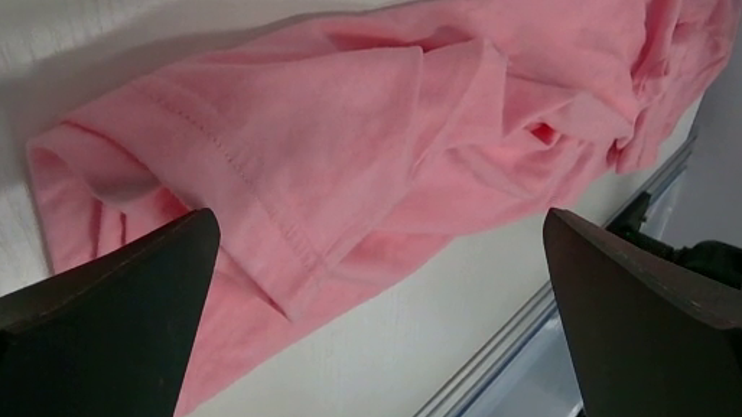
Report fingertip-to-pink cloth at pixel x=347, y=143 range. approximately 0.046 meters
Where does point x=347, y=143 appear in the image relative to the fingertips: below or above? above
